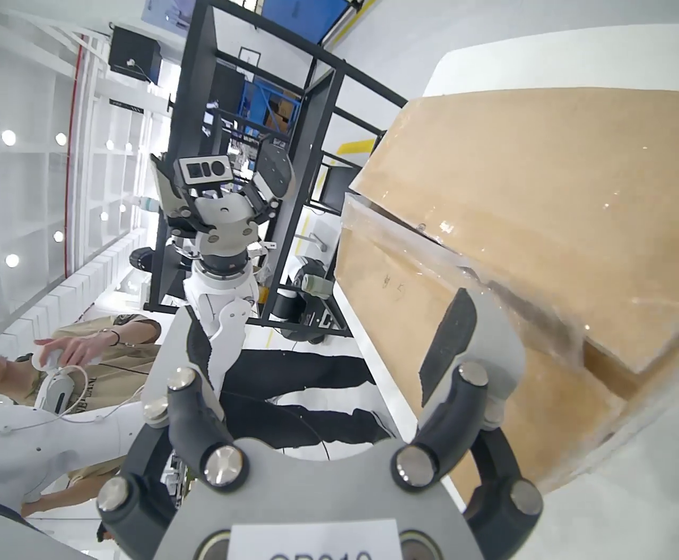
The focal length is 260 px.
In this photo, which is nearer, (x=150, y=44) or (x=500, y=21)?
(x=500, y=21)

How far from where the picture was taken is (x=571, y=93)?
130 mm

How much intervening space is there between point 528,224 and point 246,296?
1.130 ft

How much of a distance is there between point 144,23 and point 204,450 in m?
4.146

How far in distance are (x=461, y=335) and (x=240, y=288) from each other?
1.071 ft

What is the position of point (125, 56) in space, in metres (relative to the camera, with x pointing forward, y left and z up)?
(2.610, 2.291, 2.482)

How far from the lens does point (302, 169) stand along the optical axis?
71.6 cm

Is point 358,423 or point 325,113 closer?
point 325,113

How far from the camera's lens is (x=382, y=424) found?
115.7 cm

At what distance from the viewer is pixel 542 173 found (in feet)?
0.479

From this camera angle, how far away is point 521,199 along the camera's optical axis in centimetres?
15.3

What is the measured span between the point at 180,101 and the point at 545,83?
26.69 inches

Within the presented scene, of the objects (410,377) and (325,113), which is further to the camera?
(325,113)

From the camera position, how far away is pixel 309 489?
5.3cm

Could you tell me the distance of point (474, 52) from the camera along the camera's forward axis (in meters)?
0.413

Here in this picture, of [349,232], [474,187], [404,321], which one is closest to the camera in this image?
[474,187]

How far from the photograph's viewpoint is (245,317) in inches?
15.59

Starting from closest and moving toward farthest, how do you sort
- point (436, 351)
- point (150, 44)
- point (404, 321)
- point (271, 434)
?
point (436, 351), point (404, 321), point (271, 434), point (150, 44)

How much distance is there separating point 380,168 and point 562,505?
0.376 m

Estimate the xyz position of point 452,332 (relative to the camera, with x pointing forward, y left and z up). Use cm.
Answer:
(8.6, -4.1, -1.9)

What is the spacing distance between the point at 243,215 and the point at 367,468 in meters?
0.266

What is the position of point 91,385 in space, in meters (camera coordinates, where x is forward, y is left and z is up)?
(0.751, 0.729, -0.330)

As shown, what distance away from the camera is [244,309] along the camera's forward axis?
38.6 centimetres
